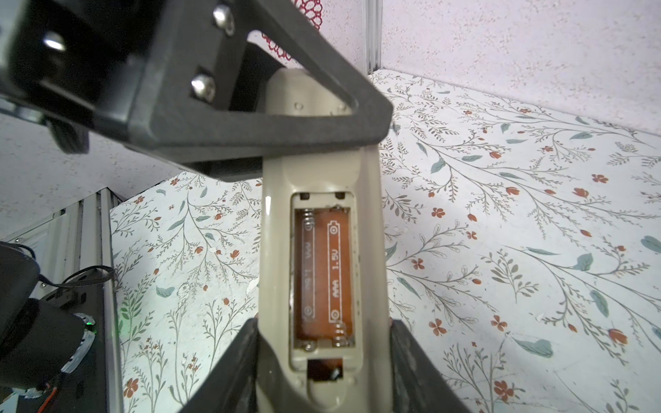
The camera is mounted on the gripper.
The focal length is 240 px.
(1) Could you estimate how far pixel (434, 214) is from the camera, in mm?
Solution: Depth: 311 millimeters.
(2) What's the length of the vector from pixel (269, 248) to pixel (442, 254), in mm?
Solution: It's about 248 millimeters.
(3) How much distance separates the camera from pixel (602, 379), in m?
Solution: I'd estimate 0.190 meters.
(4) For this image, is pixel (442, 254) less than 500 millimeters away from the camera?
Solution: Yes
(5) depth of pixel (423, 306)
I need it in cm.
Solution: About 24.1 centimeters.
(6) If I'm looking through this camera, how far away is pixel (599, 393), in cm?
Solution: That's 18.6 centimeters.
